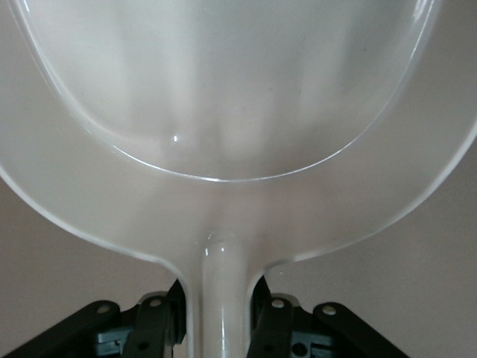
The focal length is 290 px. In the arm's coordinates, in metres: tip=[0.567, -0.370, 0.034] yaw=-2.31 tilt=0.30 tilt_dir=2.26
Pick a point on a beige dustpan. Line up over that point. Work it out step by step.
Beige dustpan: pixel (223, 98)
Going straight down, the gripper lands at: (222, 291)
Gap right in the picture ≈ 0.002 m
Gap up in the picture ≈ 0.102 m
Picture right, in the arm's axes = (cos(yaw), sin(yaw)) = (cos(-2.31), sin(-2.31)) = (-0.674, -0.739)
Picture up, in the arm's axes = (-sin(yaw), cos(yaw)) = (0.739, -0.674)
Move = gap right × picture right + gap up × picture up = 0.002 × (-0.674, -0.739) + 0.102 × (0.739, -0.674) = (0.074, -0.070) m
New position = tip + move = (0.567, -0.370) + (0.074, -0.070) = (0.641, -0.440) m
Length of the move = √(0.074² + (-0.070)²) = 0.102 m
Lined up to begin with (within 0.02 m)? 0.102 ≥ 0.02, so no
